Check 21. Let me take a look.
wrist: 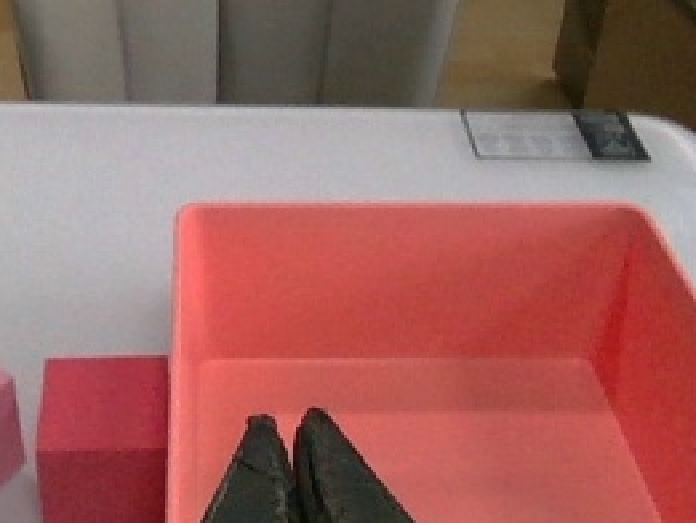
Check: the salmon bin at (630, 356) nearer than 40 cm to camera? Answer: No.
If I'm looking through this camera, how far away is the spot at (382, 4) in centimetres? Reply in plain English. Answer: Approximately 109.1 cm.
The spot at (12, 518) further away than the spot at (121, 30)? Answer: No.
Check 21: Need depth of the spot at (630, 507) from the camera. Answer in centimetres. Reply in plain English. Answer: Close to 56.3 cm.
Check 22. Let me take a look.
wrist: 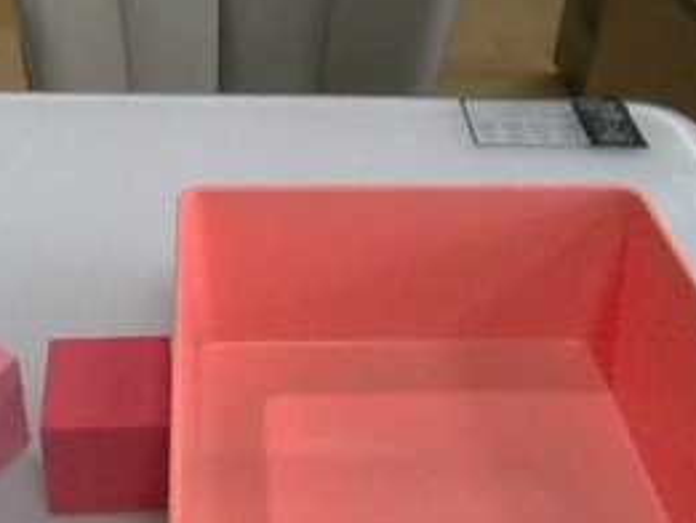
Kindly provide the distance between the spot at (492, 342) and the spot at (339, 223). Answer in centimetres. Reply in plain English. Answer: It comes to 12.8 cm.
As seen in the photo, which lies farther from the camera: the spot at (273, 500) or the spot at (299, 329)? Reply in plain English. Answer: The spot at (299, 329) lies farther out.
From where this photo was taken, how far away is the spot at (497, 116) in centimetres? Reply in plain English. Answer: The camera is 89.0 cm from the spot at (497, 116).
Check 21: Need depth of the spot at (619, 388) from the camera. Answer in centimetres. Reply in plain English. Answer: Around 60.9 cm.
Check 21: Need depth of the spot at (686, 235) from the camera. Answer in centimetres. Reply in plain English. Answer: It's roughly 78.4 cm from the lens.
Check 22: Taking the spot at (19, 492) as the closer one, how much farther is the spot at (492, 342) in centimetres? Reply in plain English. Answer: Depth difference is 12.2 cm.
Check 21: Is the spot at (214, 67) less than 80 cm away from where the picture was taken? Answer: No.
